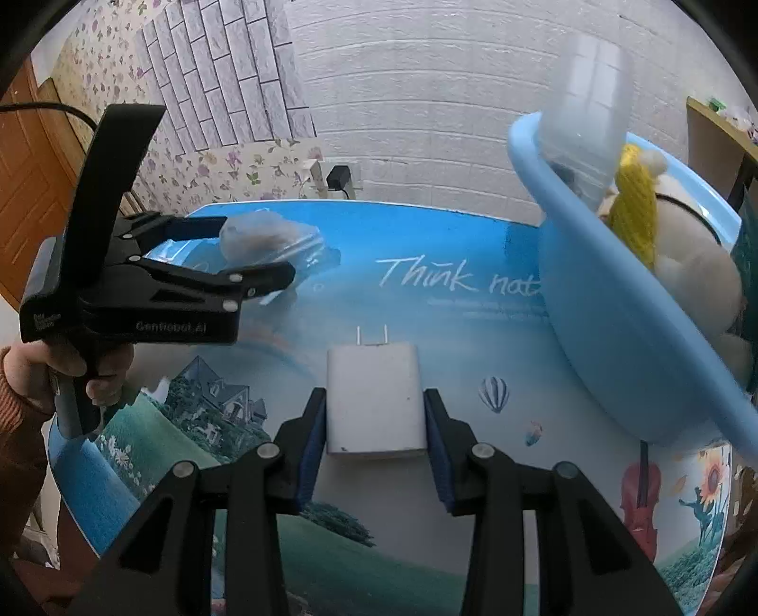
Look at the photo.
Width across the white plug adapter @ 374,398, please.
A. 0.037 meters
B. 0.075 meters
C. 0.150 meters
A
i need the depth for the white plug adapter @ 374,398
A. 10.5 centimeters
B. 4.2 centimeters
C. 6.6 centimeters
A
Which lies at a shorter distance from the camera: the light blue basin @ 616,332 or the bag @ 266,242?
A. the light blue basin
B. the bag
A
